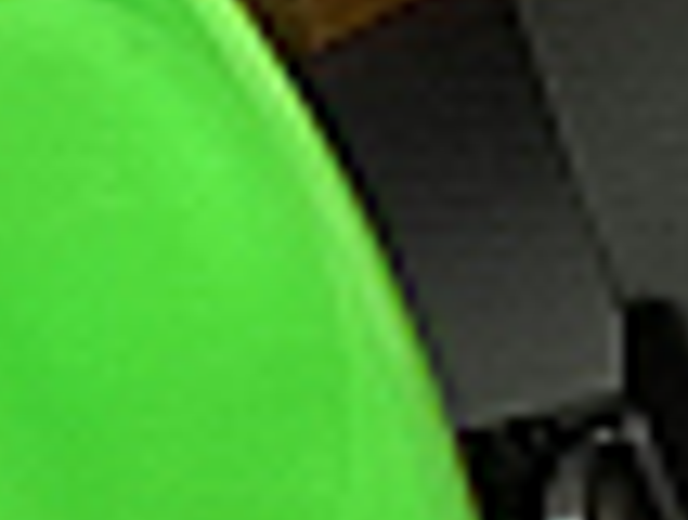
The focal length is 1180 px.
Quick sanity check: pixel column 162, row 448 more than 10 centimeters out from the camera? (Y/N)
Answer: Y
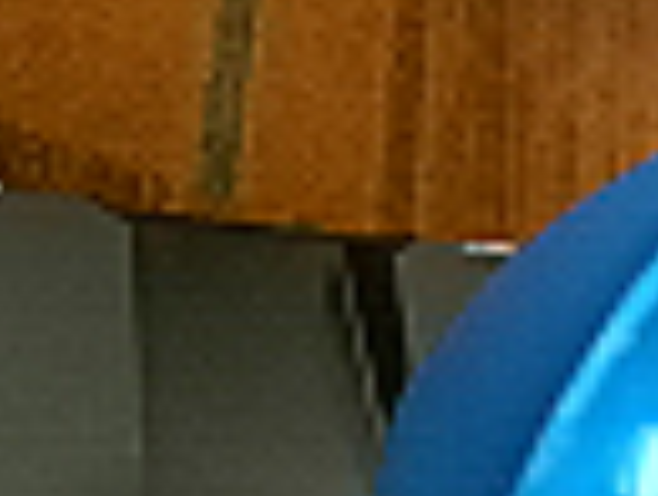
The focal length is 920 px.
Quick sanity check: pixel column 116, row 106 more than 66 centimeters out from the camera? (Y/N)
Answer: Y
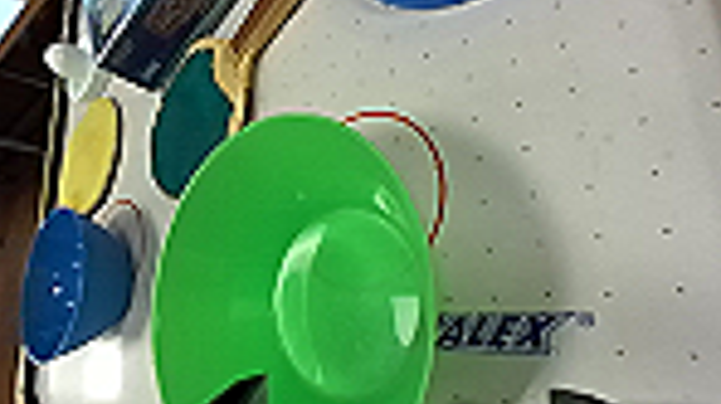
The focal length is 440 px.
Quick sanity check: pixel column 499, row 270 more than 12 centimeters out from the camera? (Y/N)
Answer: Y
